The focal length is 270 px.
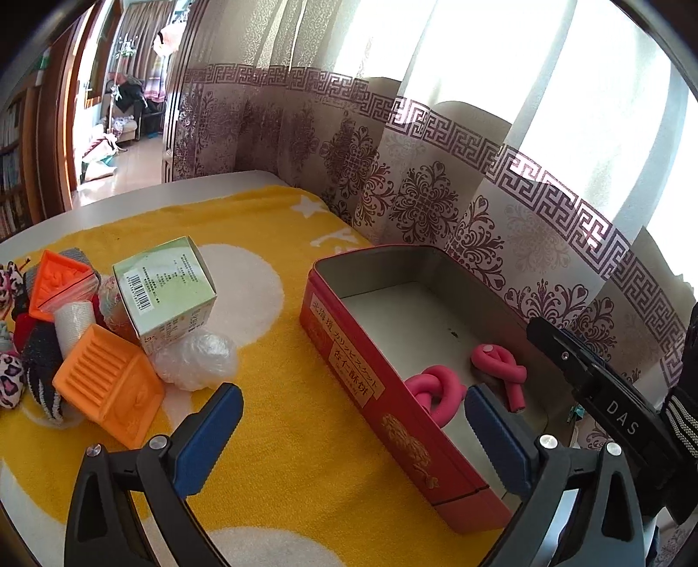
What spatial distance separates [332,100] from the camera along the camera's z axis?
1.182 feet

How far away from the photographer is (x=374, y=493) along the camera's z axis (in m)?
0.145

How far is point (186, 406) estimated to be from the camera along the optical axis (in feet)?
0.498

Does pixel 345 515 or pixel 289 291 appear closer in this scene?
pixel 345 515

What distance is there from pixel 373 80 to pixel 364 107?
0.058 metres

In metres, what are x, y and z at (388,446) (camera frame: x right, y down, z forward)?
(0.024, 0.098, 0.171)

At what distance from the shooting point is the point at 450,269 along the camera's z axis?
300 millimetres

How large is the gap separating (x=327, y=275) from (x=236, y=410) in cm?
15.5

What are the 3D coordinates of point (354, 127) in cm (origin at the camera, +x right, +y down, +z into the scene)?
(0.2, -32.8, 41.1)

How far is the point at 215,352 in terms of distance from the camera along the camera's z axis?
0.496 ft

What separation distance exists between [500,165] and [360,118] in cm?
29.2

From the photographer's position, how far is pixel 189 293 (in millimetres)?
122

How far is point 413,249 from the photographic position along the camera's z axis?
0.290 m

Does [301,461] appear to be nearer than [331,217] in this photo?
Yes

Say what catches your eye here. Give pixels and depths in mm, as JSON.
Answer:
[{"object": "yellow blanket", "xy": [279, 419], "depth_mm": 169}, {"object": "red tin", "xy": [349, 362], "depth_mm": 187}]

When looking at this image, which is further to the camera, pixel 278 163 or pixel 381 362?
pixel 278 163

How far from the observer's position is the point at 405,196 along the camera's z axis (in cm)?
39.4

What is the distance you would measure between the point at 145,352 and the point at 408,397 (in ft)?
0.507
